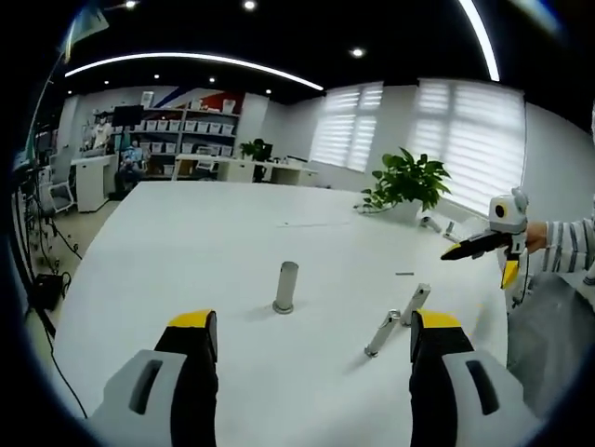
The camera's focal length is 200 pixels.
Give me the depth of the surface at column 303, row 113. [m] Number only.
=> 4.55
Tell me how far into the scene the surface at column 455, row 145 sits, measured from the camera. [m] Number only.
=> 1.90
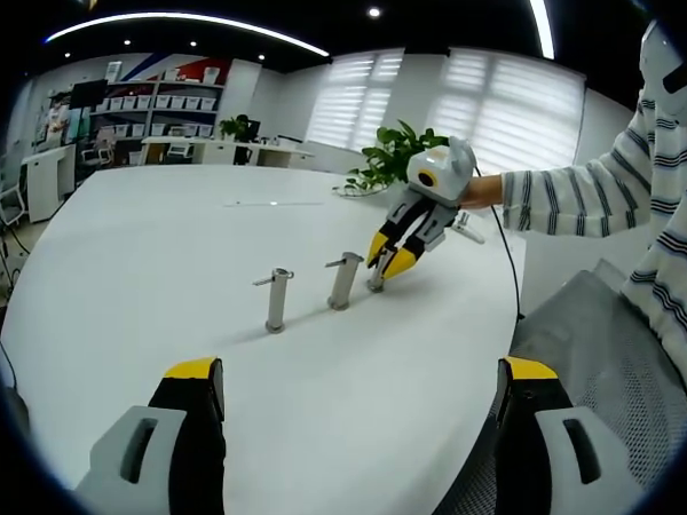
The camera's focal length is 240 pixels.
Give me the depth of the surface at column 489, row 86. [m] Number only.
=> 1.83
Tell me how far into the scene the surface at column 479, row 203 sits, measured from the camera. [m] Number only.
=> 0.30
